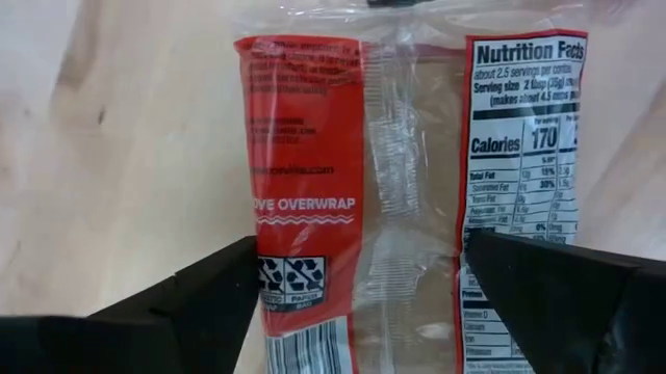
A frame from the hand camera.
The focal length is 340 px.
(1) To get my fingers lined up with the red bag near [406, 187], which way and how far do I move sideways (millimeters)?
Solution: Right: 12 millimeters
(2) Say whether I should move up or down, in my camera's view, to point at the red bag near [406, 187].
Solution: Up
